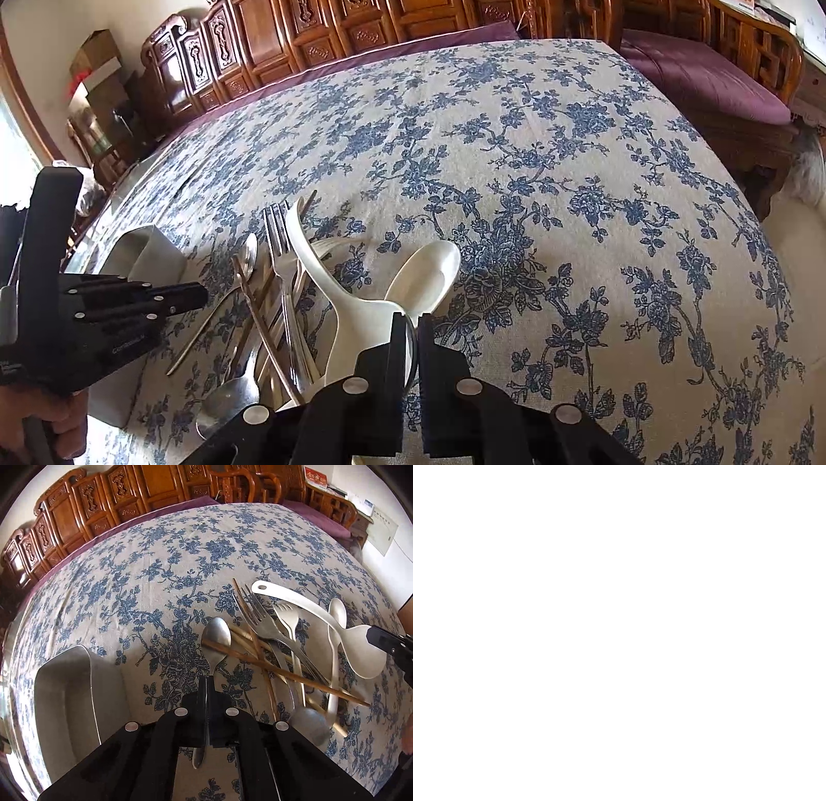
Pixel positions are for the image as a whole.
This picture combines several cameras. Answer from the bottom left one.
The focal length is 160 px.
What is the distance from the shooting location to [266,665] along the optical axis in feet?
0.463

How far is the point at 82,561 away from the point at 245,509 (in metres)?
0.499

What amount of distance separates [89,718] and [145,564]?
0.823 feet

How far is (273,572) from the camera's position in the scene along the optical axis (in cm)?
20.1

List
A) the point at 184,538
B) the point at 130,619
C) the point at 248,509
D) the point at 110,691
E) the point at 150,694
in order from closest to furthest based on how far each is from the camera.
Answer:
the point at 110,691 → the point at 150,694 → the point at 130,619 → the point at 184,538 → the point at 248,509

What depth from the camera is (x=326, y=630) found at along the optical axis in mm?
154

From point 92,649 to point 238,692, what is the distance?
0.626 feet

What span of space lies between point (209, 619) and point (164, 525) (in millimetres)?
326

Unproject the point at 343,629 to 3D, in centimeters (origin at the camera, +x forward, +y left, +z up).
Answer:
(11.4, -13.5, 1.1)

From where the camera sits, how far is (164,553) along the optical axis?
0.810 feet

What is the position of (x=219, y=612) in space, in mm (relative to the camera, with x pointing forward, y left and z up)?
(178, -14, 32)

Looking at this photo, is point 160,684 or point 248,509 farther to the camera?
point 248,509

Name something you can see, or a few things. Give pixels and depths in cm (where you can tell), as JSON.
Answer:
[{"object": "white plastic fork", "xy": [287, 617], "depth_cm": 14.4}, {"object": "cloth", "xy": [160, 568], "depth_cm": 22.6}, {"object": "metal tray", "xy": [77, 685], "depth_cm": 14.9}, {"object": "steel tray", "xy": [64, 672]}, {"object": "large white rice paddle", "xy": [362, 651]}, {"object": "metal spoon", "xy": [216, 633], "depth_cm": 16.1}]

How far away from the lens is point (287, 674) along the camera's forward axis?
0.130 metres

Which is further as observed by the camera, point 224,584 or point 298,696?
point 224,584

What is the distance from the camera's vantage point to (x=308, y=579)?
0.628 feet

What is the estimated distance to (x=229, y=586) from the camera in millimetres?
195

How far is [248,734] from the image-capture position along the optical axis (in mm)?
60
